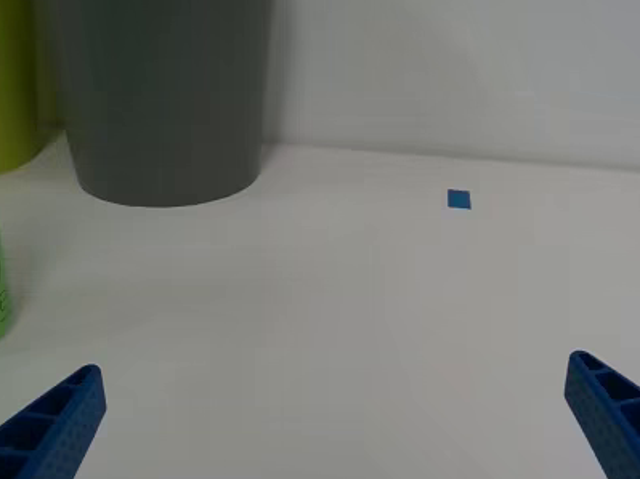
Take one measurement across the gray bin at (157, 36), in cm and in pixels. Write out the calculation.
Physical size: about 15.9 cm
Edges: (50, 43), (266, 54)
Size in pixels = sqrt((266 - 50)^2 + (54 - 43)^2) = 216 px
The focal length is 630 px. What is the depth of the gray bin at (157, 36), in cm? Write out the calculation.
Distance from the camera = focal length * physical size / size in pixels = 630 * 15.9 / 216 = 46.4 cm
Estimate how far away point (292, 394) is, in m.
0.311
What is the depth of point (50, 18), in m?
0.443
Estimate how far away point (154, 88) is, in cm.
45.1
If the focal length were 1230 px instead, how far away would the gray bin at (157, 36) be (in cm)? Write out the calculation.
Distance from the camera = focal length * physical size / size in pixels = 1230 * 15.9 / 216 = 90.5 cm
